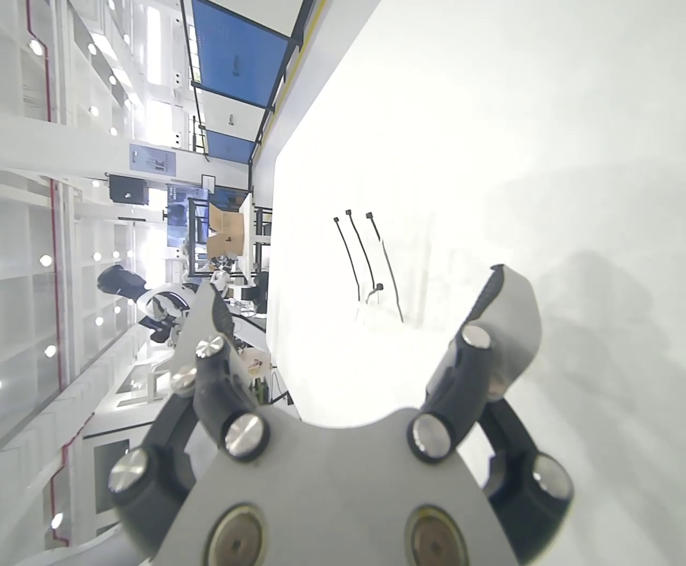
Please report the distance between the lens and the spot at pixel [144, 90]. Tell me briefly.

The z-distance from the camera to the spot at pixel [144, 90] is 14.3 ft.

Please report the distance between the lens and the spot at pixel [302, 47]. Tell me briefly.

The z-distance from the camera to the spot at pixel [302, 47] is 7.6 ft.

Please report the distance between the lens and the spot at pixel [109, 91]. Tell me briefly.

The z-distance from the camera to the spot at pixel [109, 91] is 14.2 ft.

Please report the distance between the lens and the spot at pixel [84, 429]. Tell me briefly.

The z-distance from the camera to the spot at pixel [84, 429] is 13.8 ft.

Please report the distance between the lens and the spot at pixel [377, 363]. Tell me briefly.

The z-distance from the camera to the spot at pixel [377, 363] is 0.8 ft.

